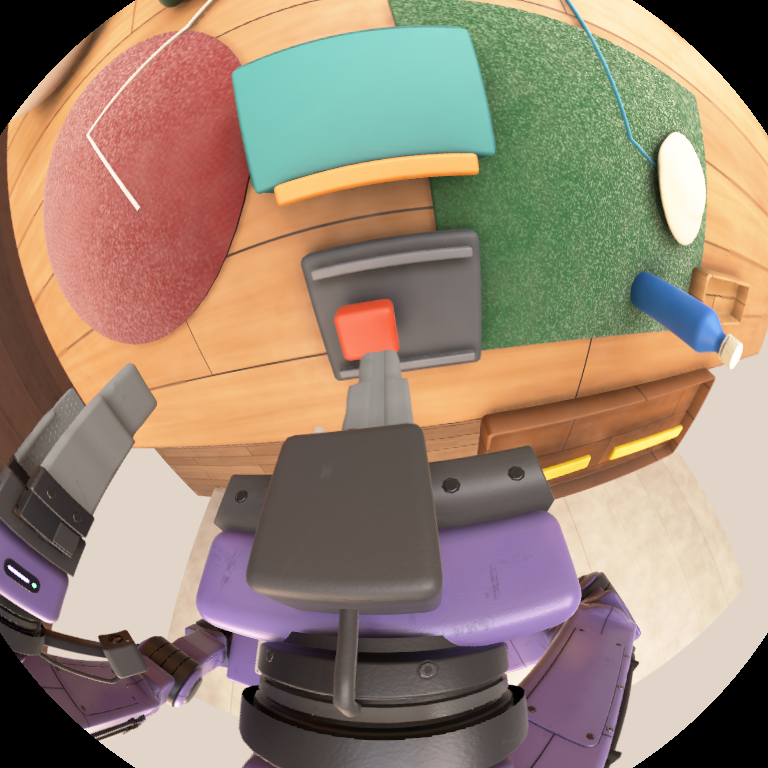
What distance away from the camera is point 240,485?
2.94 inches

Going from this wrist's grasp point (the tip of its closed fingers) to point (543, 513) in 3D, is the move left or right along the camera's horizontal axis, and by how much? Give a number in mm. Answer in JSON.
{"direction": "right", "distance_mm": 39}

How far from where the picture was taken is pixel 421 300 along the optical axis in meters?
0.210

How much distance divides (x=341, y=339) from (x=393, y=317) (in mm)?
40

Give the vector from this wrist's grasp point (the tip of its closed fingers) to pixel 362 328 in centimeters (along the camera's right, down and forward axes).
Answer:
(-1.4, -3.1, 2.9)

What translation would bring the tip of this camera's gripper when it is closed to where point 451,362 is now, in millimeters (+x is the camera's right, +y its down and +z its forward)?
(59, -12, 75)

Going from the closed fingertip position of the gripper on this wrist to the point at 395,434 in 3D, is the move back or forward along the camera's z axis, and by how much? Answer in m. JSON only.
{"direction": "back", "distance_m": 0.104}

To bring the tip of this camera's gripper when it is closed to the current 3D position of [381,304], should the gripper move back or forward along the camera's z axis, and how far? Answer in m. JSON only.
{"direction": "forward", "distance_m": 0.027}

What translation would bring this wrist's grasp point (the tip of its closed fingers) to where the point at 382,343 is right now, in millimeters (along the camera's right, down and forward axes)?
(0, -22, 36)

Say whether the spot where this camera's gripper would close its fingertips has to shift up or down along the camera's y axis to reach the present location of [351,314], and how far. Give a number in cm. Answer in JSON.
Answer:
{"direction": "up", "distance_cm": 4.0}

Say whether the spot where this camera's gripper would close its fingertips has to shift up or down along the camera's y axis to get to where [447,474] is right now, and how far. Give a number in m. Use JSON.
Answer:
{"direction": "down", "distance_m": 0.031}

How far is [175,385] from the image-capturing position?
291 mm

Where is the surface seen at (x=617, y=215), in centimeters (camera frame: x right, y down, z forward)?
(22.9, -16.5, 16.4)

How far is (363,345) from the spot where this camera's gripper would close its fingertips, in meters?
0.044

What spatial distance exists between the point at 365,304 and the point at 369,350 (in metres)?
0.033

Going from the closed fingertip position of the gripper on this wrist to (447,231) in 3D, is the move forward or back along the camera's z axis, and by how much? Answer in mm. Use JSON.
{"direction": "forward", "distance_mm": 25}

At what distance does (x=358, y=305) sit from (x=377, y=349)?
35 millimetres

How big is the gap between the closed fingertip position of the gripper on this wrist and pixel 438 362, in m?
0.089

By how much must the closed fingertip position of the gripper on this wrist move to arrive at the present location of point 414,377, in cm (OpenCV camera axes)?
(3.2, 0.0, 12.8)

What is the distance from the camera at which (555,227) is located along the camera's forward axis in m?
0.183
